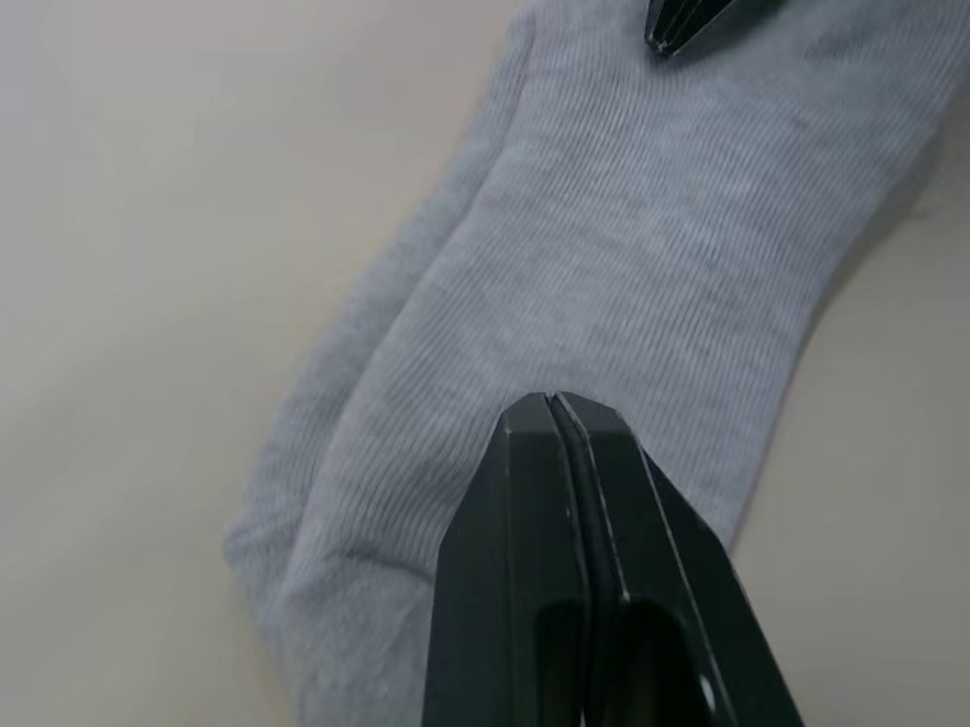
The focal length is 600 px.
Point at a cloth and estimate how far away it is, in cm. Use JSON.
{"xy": [634, 234], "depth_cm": 10.6}
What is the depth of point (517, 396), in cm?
9.6
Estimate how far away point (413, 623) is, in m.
0.080
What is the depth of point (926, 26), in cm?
11.0
